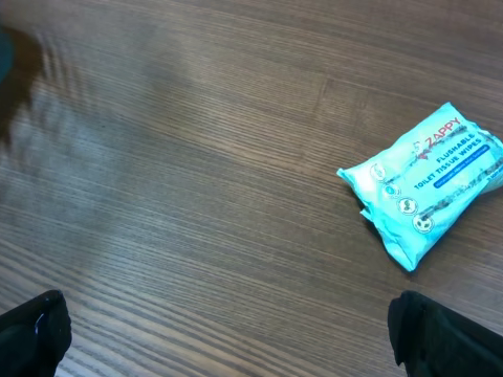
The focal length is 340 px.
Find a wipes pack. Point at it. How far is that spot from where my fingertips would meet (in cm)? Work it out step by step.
Where the fingertips would meet: pixel (230, 309), depth ≈ 9.5 cm
Wipes pack: pixel (446, 162), depth ≈ 24.2 cm
Forward = object depth − fingertip depth = 24.2 − 9.5 = 14.7 cm
Right of the fingertips ≈ 15.4 cm
Down from the fingertips ≈ -5.3 cm
Total distance = √(forward² + right² + down²) = √(14.7² + 15.4² + (-5.3)²) = 21.9 cm
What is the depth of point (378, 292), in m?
0.247
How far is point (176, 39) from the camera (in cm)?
31.4
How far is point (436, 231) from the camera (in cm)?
23.2
